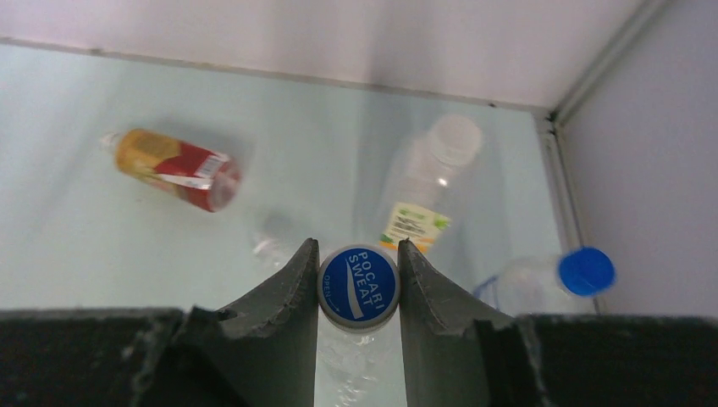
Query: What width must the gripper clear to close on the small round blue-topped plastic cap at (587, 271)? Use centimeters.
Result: 3 centimeters
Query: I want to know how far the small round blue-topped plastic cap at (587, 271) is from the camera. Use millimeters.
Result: 235 millimeters
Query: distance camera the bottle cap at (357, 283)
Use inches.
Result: 5 inches
